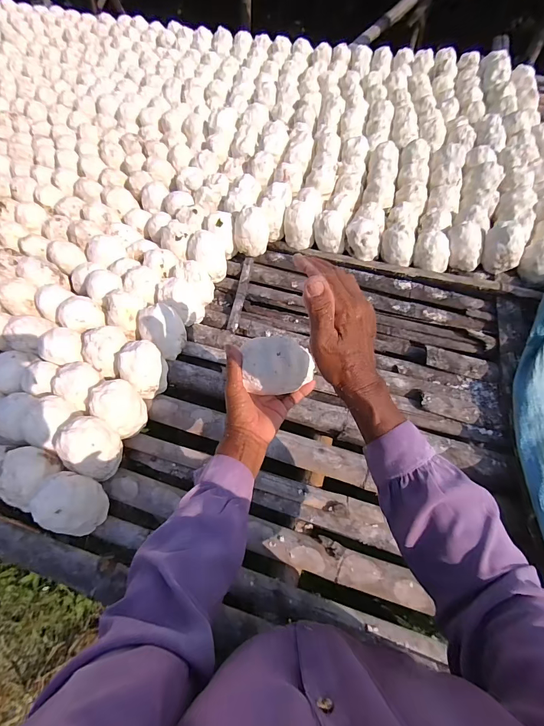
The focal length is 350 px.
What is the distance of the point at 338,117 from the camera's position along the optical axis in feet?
3.338

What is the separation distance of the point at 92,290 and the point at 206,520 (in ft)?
1.771

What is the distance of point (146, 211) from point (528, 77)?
1181mm

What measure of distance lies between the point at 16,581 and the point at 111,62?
1713 millimetres

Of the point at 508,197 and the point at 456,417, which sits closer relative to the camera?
the point at 456,417

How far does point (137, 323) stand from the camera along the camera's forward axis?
669 mm

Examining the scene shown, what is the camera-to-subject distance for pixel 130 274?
2.306ft

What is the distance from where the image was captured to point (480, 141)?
94.7cm

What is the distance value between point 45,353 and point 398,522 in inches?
24.16

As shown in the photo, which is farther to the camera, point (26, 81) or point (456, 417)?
point (26, 81)

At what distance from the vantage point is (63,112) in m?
1.059

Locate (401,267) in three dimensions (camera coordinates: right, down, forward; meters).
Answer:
(0.303, -0.223, 0.815)

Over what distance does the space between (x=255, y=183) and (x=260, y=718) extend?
948mm

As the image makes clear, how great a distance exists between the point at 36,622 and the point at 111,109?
1510mm

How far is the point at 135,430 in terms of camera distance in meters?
0.596

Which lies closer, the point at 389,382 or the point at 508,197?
the point at 389,382

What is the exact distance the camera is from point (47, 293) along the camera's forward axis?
2.248 feet

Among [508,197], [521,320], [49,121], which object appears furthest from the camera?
[49,121]

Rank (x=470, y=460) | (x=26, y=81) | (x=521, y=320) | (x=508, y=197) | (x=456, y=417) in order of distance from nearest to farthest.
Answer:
(x=470, y=460) < (x=456, y=417) < (x=521, y=320) < (x=508, y=197) < (x=26, y=81)

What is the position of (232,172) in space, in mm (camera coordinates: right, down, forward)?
(-104, -507, 924)

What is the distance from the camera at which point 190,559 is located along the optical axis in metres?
0.332

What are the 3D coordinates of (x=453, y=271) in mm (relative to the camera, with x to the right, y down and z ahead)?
(429, -217, 822)

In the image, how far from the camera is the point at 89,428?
518mm
